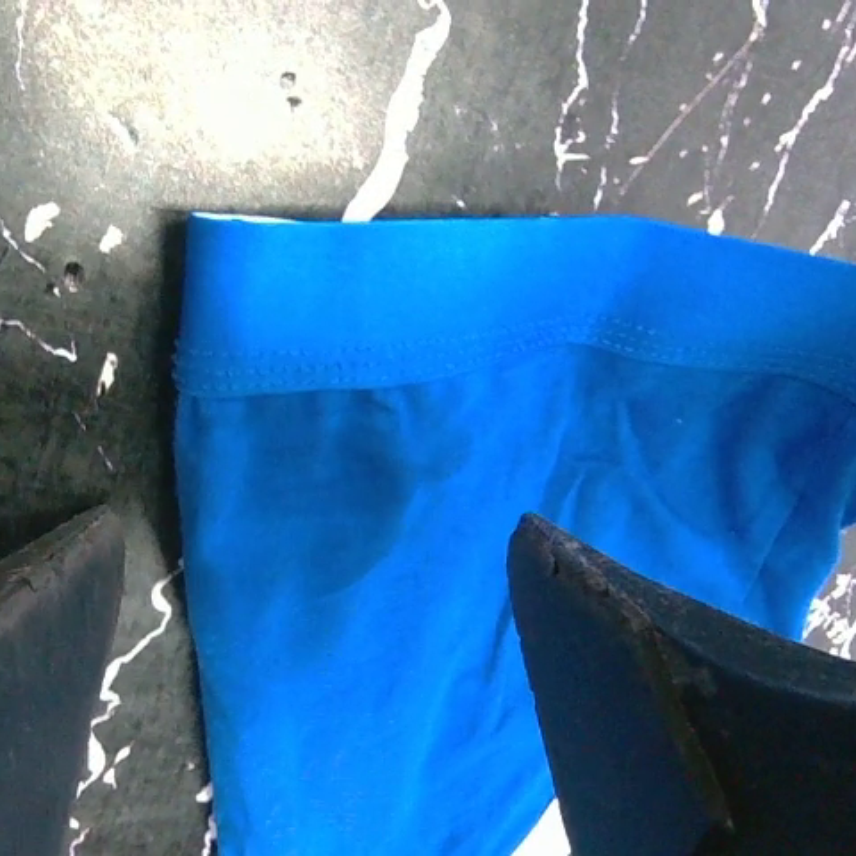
Query: Where is the fabric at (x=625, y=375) left-right relative to the gripper fingers, and how far?
Options: 3 inches left | 3 inches right
Result: 3 inches right
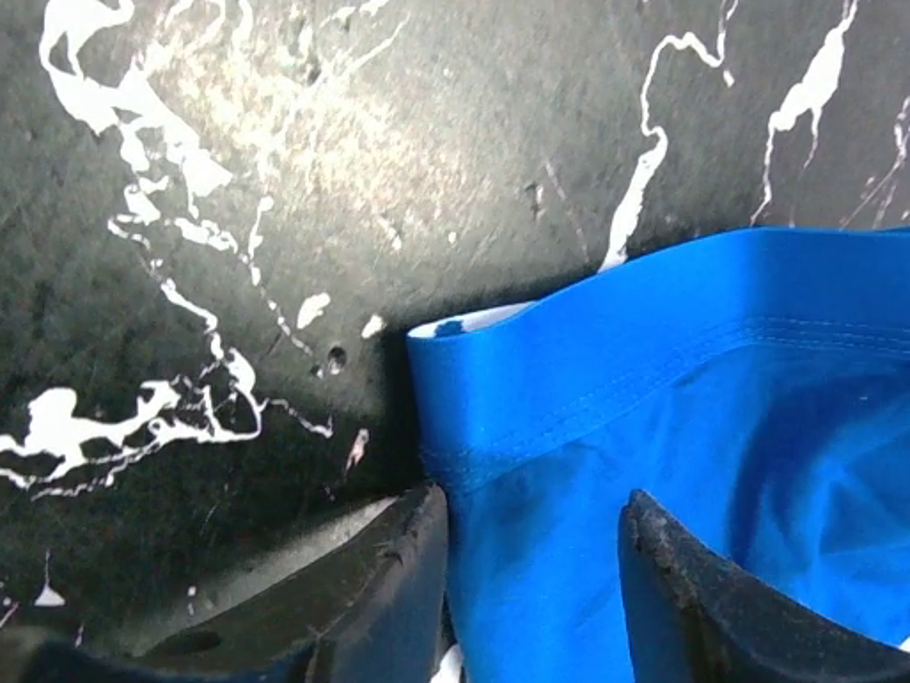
Query: Where is the fabric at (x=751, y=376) left-right relative to the gripper fingers, and how far?
Options: 2 inches left | 2 inches right
Result: 2 inches right
